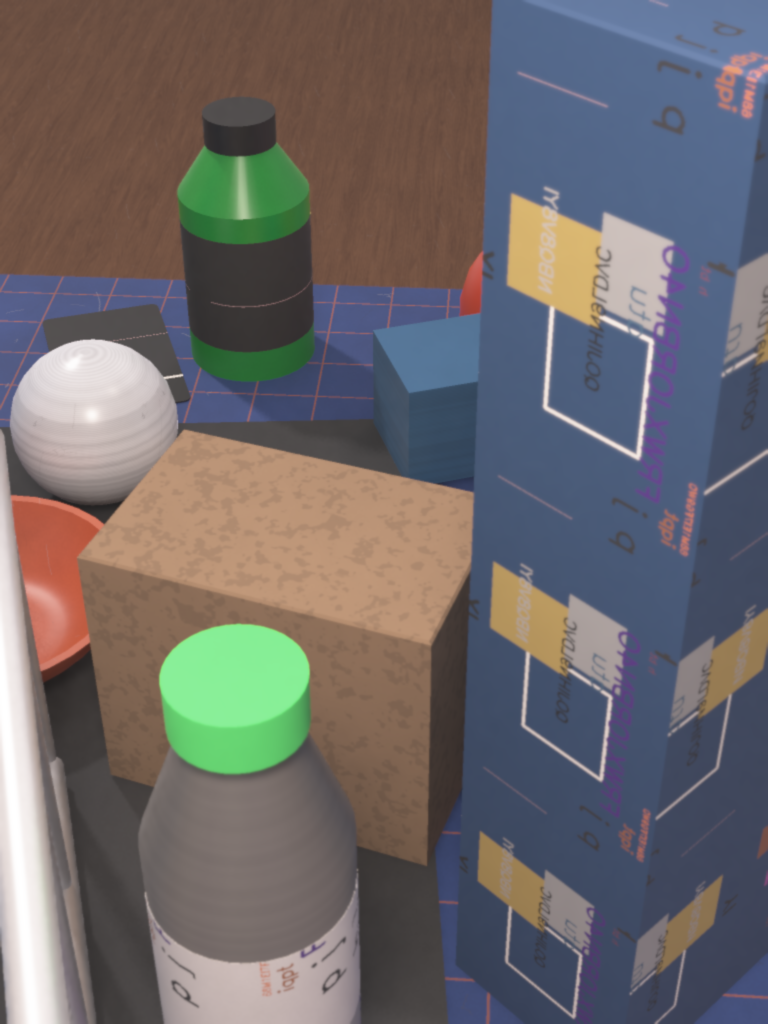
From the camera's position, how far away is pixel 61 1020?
0.904 ft

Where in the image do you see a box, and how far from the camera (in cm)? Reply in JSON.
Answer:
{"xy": [312, 584], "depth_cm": 43.9}

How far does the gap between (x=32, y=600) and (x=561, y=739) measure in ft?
0.867

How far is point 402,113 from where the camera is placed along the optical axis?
298.8 centimetres

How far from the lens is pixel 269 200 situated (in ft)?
2.125

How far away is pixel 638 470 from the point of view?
0.305 m

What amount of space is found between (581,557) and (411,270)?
2210mm

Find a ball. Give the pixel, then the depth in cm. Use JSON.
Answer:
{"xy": [92, 421], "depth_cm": 57.6}

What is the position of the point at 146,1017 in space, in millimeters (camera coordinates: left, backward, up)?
(65, -434, -139)

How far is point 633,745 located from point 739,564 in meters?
0.050

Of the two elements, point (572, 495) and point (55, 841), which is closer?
point (572, 495)

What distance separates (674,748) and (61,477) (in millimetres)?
313

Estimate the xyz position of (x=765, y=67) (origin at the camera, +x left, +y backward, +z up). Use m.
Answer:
(-0.060, -0.250, 0.070)

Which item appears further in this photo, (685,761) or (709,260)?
(685,761)

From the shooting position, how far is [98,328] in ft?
2.388

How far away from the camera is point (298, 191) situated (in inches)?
25.90

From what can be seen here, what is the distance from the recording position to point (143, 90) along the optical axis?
308.0cm

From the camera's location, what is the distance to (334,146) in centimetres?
287.3

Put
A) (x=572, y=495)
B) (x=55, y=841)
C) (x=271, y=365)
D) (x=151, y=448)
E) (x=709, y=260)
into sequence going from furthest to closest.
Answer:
(x=271, y=365), (x=151, y=448), (x=55, y=841), (x=572, y=495), (x=709, y=260)
